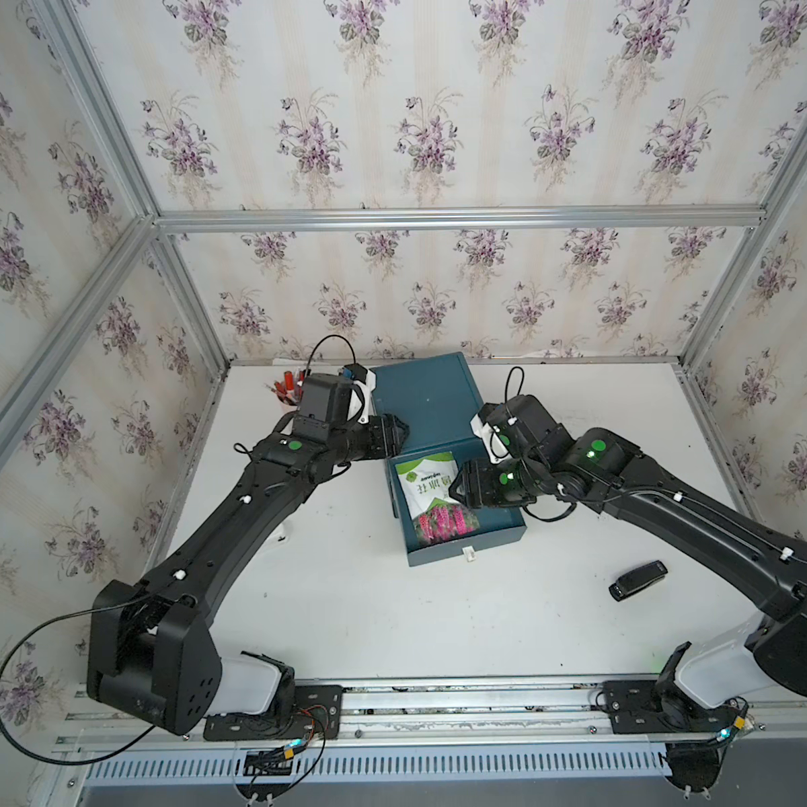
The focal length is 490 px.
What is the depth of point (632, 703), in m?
0.746
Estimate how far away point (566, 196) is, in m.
0.956
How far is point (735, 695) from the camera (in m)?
0.567
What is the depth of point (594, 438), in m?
0.545
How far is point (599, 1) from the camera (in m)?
0.743
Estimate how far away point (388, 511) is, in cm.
81.8
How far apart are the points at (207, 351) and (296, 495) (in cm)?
79.0
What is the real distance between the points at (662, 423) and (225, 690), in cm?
97.8
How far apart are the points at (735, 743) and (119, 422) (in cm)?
111.8
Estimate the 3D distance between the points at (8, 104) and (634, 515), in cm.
93.9
